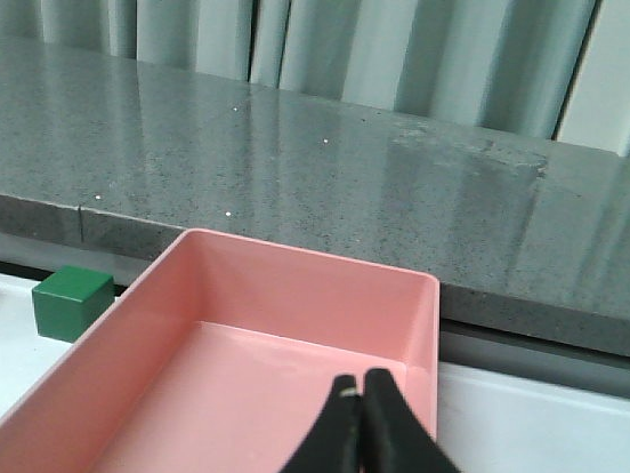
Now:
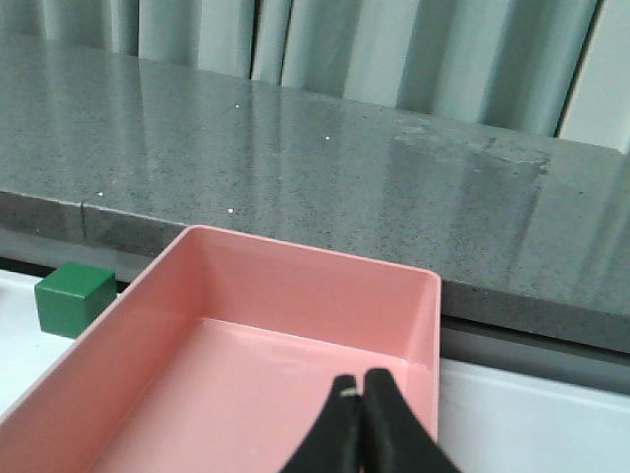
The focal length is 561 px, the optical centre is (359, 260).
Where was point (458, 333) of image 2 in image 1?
[456, 336]
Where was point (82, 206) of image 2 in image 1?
[80, 209]
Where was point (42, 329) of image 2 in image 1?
[40, 333]
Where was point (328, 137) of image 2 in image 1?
[326, 140]
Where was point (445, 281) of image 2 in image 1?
[444, 284]
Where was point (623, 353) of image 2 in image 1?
[622, 356]
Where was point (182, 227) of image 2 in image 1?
[180, 231]
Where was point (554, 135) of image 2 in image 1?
[552, 138]
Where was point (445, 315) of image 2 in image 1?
[444, 318]
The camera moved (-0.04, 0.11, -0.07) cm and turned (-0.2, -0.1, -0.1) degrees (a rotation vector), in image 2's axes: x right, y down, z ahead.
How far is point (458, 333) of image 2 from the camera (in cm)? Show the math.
Same point in image 1: (456, 336)
Lens distortion: small
With the camera's turn undone = (456, 336) rotated by (0.2, 0.1, 0.1) degrees = (457, 334)
Disparity in x = 457 - 458 = -1 px, too small to triangulate
Estimated depth ≈ 56.8 cm
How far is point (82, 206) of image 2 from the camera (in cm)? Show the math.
Same point in image 1: (80, 209)
Lens distortion: small
With the camera's turn undone = (80, 209) rotated by (0.2, 0.1, 0.1) degrees = (81, 207)
Disparity in x = 81 - 82 = -1 px, too small to triangulate
Estimated depth ≈ 54.0 cm
